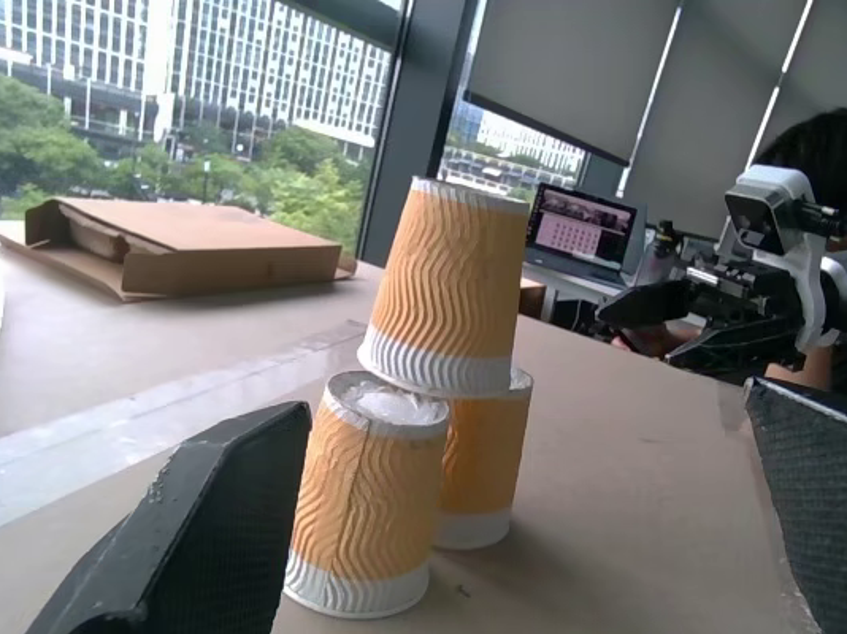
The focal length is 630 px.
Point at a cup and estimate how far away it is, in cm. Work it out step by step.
Position in the image: (373, 460)
Endpoints: (350, 616), (387, 383)
Size in the image = sqrt((387 - 350)^2 + (616 - 383)^2) = 236 px
True size: about 9.2 cm
Depth = focal length * true size / size in the image = 630 * 9.2 / 236 = 24.6 cm
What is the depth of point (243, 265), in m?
0.567
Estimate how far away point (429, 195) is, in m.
0.246
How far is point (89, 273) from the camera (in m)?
0.501
